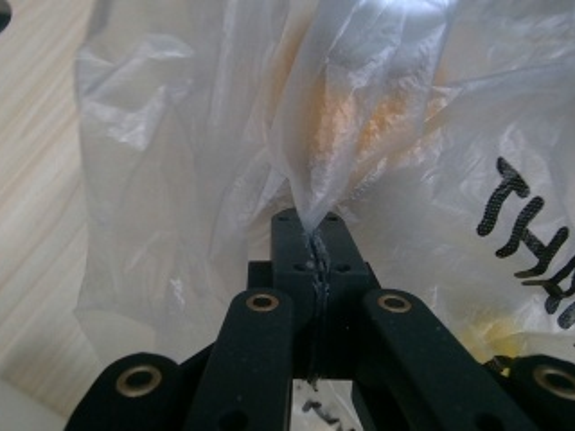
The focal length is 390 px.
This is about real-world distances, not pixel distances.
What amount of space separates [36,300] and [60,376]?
0.145 feet

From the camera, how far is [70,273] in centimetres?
21.9

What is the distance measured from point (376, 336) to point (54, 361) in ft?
0.67

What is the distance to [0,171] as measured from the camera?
9.28 inches

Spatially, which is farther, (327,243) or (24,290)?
(24,290)

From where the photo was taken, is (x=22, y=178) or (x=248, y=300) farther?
(x=22, y=178)

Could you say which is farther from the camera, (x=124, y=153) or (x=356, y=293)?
(x=124, y=153)

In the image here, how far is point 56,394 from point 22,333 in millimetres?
39

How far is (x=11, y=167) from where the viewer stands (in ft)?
0.78

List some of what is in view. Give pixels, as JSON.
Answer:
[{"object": "plastic bag", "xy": [392, 135]}]

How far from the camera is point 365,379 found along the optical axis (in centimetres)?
7.6

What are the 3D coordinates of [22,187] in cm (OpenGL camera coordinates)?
(-16.5, 1.7, -23.3)

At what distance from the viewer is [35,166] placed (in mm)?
239

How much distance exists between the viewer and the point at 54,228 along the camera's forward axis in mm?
227

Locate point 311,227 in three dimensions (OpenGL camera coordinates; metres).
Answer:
(0.007, -0.003, -0.113)

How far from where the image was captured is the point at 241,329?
0.215 feet

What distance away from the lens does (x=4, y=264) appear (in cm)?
21.7

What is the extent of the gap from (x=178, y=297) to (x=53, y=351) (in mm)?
74
